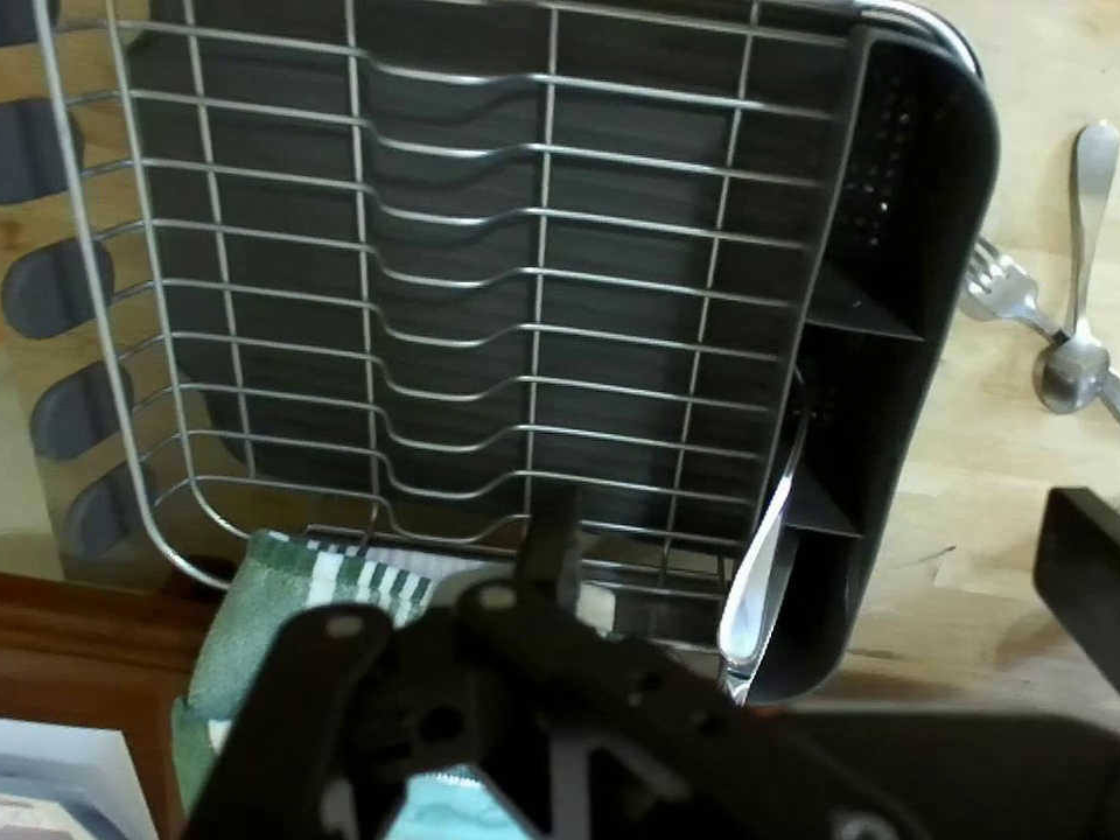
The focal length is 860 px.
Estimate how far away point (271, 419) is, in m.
0.48
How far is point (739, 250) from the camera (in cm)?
41.7
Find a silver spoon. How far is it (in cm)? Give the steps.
Position in the image: (1071, 369)
Edge pixels: (1063, 413), (1115, 128)
Apparent span = √((1115 - 1063)² + (413 - 128)²) = 290 px
Real span ≈ 15.8 cm
Depth = focal length × real span / apparent span = 860 × 15.8 / 290 = 46.9 cm
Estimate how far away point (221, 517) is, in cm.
47.3
